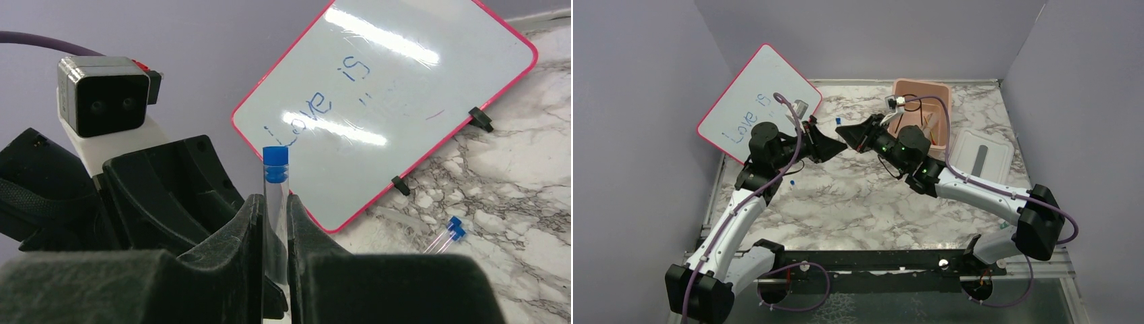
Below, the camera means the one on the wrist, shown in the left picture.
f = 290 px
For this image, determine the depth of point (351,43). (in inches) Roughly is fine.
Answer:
Maybe 19 in.
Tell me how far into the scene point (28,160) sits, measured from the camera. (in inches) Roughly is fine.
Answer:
About 8 in.
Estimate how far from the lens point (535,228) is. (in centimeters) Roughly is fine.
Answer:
It's 33 cm away.
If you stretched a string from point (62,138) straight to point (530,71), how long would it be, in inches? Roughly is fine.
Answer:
~32 in
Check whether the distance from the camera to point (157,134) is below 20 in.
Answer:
Yes.
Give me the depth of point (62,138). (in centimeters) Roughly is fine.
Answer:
Point (62,138) sits about 56 cm away.
